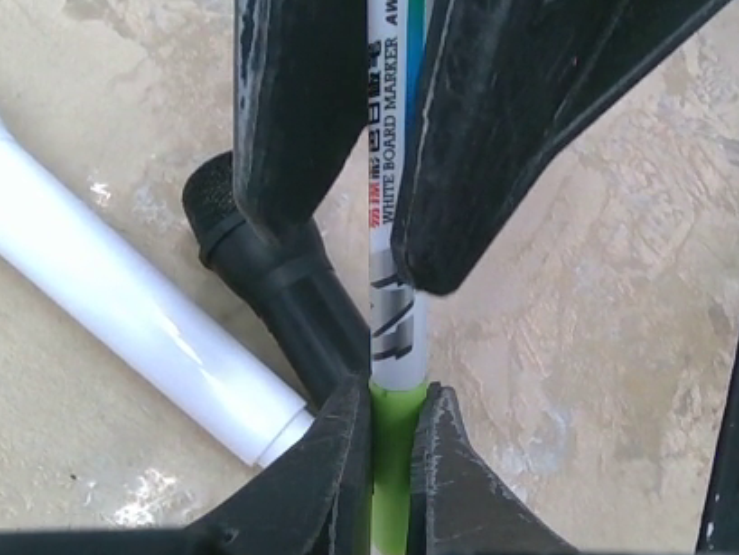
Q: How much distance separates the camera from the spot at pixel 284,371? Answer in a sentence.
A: The spot at pixel 284,371 is at a depth of 11.6 inches.
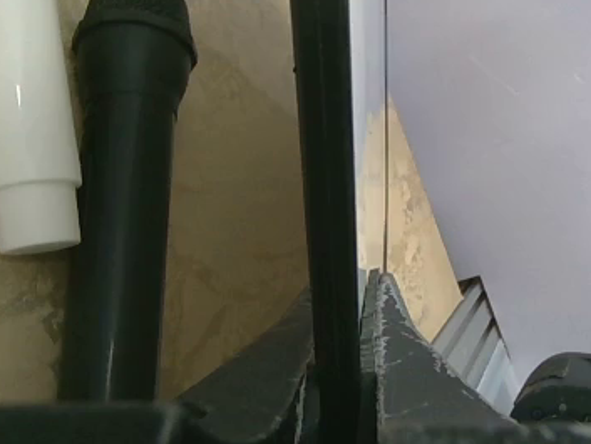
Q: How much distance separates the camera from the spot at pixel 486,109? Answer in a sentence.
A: The spot at pixel 486,109 is at a depth of 24.9 inches.
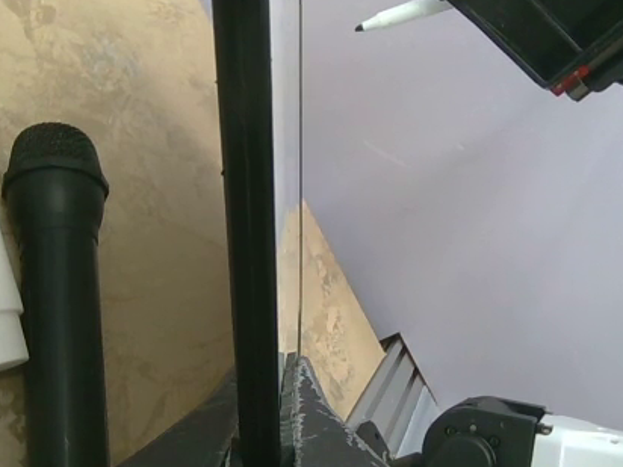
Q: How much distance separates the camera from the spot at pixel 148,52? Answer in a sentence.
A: The spot at pixel 148,52 is at a depth of 19.7 inches.
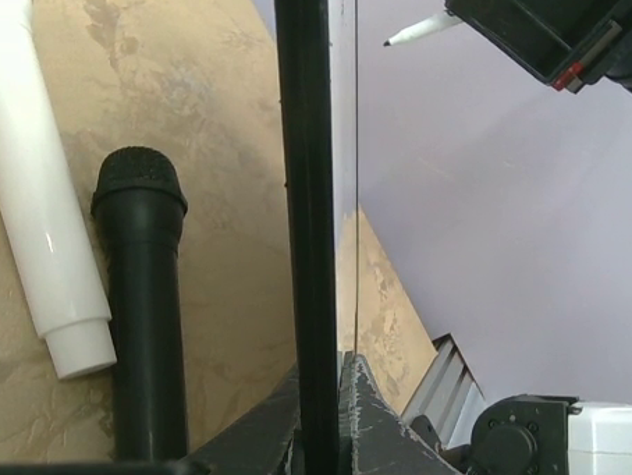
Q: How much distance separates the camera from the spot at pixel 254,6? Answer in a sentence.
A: The spot at pixel 254,6 is at a depth of 26.5 inches.
